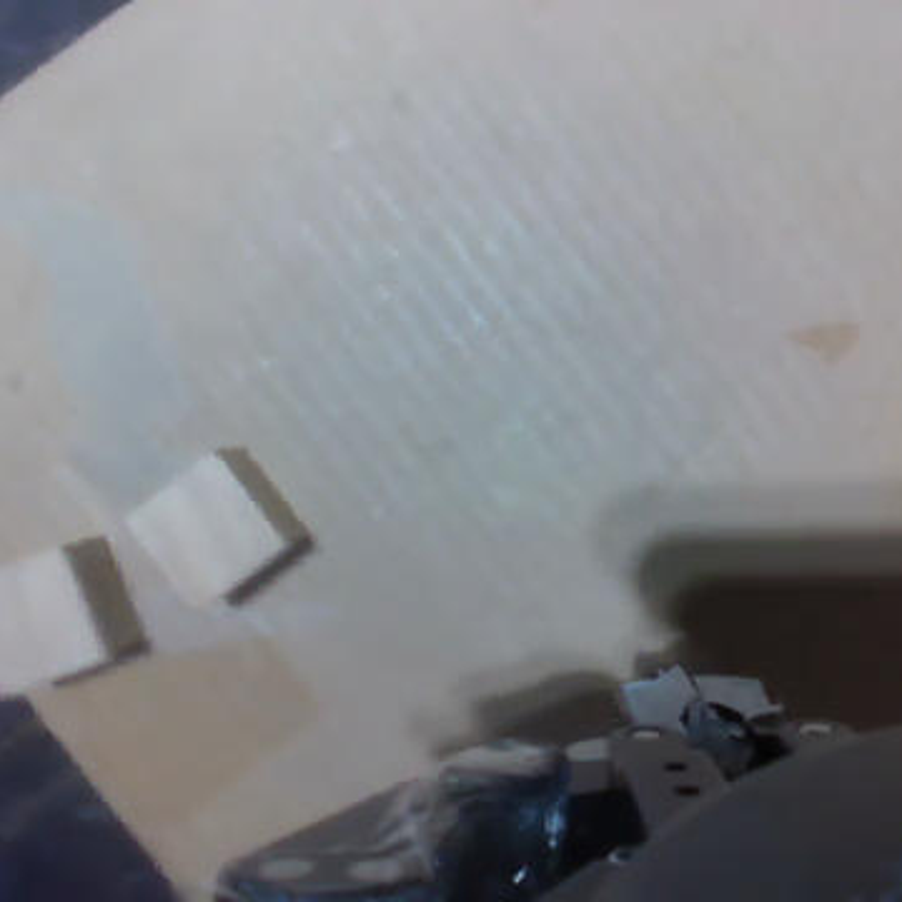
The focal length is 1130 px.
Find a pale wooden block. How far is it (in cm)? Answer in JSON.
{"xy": [46, 615], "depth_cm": 28.6}
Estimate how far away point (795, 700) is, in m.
0.318
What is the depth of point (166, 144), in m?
0.315
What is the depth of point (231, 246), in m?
0.315
